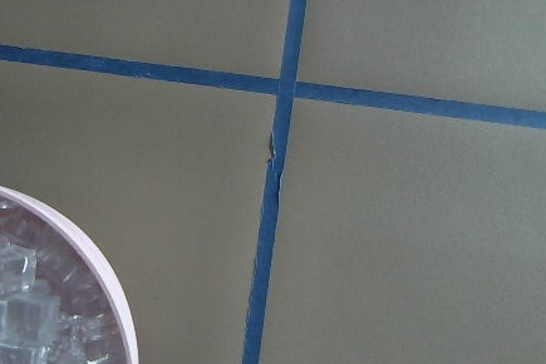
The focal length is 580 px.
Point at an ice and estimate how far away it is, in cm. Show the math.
Position in the image: (11, 270)
Opposite edges: (9, 292), (14, 245)
Span in pixels = √((14 − 9)² + (292 − 245)²) = 47 px
Real span ≈ 2.5 cm
Distance = focal length × real span ÷ span in pixels = 580 × 2.5 ÷ 47 = 30.9 cm
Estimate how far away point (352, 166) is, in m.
0.36
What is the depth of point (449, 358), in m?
0.34
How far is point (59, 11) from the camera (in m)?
0.38
